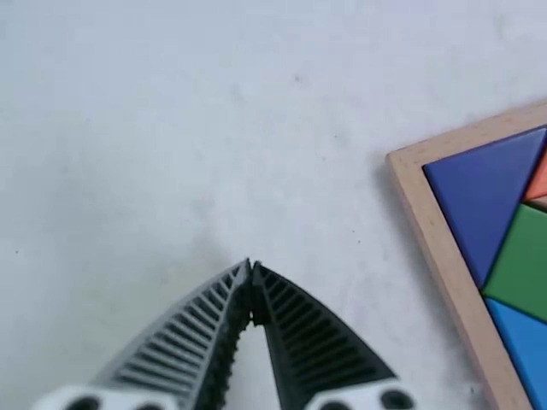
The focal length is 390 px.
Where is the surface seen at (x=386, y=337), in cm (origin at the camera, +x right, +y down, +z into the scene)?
(4.4, 4.9, 13.9)

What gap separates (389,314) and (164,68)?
0.135 meters

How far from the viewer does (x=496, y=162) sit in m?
0.134

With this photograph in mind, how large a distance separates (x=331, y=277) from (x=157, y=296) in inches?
2.70

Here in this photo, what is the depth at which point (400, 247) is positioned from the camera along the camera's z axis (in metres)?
0.144

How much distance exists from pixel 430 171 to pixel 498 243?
0.033 meters

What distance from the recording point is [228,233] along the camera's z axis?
15.4cm

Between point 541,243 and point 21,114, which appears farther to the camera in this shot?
point 21,114

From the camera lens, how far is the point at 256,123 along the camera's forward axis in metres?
0.160

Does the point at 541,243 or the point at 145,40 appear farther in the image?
the point at 145,40

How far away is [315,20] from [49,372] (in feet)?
0.588

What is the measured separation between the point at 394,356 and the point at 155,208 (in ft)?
0.349

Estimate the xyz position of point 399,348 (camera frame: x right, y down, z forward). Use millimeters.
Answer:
(48, 52, 138)

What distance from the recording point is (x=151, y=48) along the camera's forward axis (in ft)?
0.563

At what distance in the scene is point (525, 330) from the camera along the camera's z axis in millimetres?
128

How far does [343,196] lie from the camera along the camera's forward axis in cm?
15.0

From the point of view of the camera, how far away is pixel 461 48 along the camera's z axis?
0.500ft

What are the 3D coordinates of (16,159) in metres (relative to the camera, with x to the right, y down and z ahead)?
(-0.110, -0.018, 0.173)

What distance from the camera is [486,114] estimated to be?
147 mm

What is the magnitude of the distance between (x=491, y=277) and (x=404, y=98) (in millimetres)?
72
